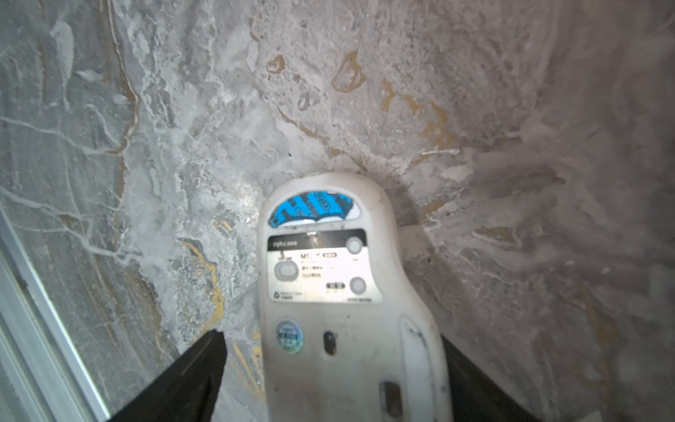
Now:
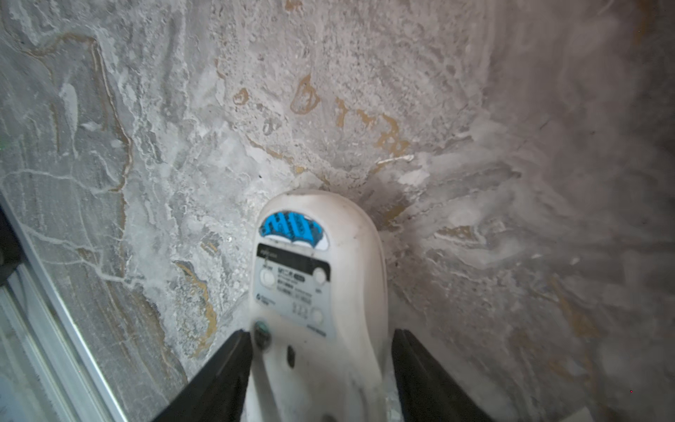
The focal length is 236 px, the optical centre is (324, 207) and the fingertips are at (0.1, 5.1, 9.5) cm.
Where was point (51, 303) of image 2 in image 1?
[21, 275]
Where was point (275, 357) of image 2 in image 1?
[310, 352]
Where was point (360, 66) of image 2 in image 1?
[413, 48]
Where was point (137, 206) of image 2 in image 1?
[140, 174]
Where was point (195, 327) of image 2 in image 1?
[198, 312]
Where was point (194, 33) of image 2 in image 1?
out of view
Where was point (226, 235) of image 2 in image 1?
[244, 215]
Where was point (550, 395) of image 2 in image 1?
[566, 398]
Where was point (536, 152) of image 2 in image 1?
[582, 159]
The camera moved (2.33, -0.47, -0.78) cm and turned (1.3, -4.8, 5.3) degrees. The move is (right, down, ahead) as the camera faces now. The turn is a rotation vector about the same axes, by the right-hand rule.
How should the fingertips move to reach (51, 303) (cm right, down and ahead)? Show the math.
Match in image 1: (21, 275)
Lens distortion: small
Corrected for the turn = (21, 275) rotated by (-1.3, 4.8, -5.3) degrees = (73, 299)
Shift in x = 73 − 51 = 22 px
Pixels from centre = 73 − 324 = -251 px
Depth = (focal length × move right − pixels from centre × move ahead) ÷ shift = (236 × 2.33 − (-251) × (-0.78)) ÷ 22 = (549.88 − 195.78) ÷ 22 = 354.1 ÷ 22 = 16.1 cm
Right of the camera ≈ -18.6 cm
Down from the camera ≈ 6.1 cm
Offset = (right, down, depth) − fingertips = (-18.6, 6.1, 16.1) − (0.1, 5.1, 9.5) = (-18.7, 1.0, 6.6) cm
If I closed now, would that point be between the fingertips? no
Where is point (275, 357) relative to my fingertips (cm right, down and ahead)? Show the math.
Match in image 1: (310, 352)
Lens distortion: small
Corrected for the turn = (310, 352) rotated by (-1.3, 4.8, -5.3) degrees = (344, 359)
Shift in x = 344 − 275 = 69 px
Pixels from centre = 344 − 324 = 20 px
Depth = (focal length × move right − pixels from centre × move ahead) ÷ shift = (236 × 2.33 − 20 × (-0.78)) ÷ 69 = (549.88 − (-15.6)) ÷ 69 = 565.48 ÷ 69 = 8.2 cm
Right of the camera ≈ -1.7 cm
Down from the camera ≈ 4.9 cm
Offset = (right, down, depth) − fingertips = (-1.7, 4.9, 8.2) − (0.1, 5.1, 9.5) = (-1.8, -0.2, -1.3) cm
If I closed now, would that point be between the fingertips? yes
